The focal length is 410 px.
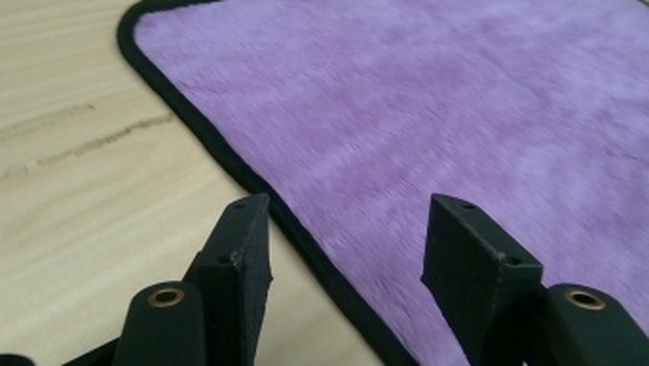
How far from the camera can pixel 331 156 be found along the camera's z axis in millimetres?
202

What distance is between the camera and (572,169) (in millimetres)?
226

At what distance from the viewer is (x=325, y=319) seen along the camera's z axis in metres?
0.15

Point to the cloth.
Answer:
(498, 93)

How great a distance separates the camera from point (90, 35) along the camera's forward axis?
22.9 centimetres

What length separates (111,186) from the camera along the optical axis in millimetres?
171

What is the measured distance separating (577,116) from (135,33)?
0.876 feet

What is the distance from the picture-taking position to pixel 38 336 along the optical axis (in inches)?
5.15

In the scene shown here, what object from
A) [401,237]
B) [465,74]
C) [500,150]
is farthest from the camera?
[465,74]

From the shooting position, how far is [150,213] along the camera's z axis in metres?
0.17

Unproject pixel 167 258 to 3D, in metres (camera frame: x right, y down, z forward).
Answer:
(-0.060, 0.029, 0.155)

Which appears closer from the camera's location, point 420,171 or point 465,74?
point 420,171

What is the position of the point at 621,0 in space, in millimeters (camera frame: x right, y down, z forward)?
(257, -158, 368)

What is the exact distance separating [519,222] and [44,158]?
0.22 meters

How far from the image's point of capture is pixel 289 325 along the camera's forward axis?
5.82 inches

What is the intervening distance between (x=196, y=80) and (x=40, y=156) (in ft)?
0.27

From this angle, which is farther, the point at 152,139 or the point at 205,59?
the point at 205,59

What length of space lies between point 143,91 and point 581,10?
343mm
